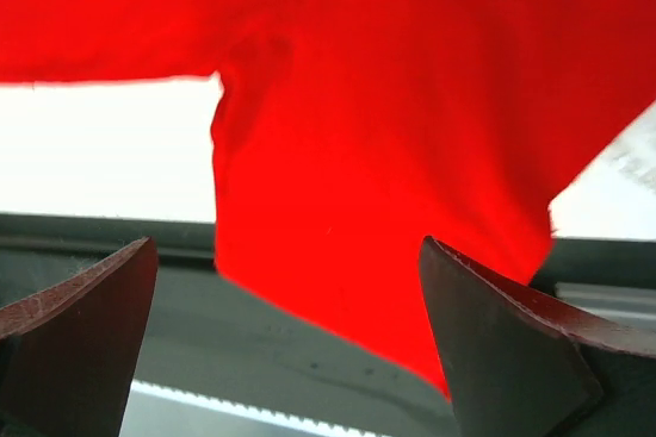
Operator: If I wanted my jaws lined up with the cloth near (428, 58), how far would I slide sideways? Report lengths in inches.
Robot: right by 2.4
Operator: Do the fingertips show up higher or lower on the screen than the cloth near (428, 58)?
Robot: lower
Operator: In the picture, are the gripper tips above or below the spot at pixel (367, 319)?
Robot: above
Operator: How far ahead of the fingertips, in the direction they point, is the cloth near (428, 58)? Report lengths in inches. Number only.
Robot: 3.5
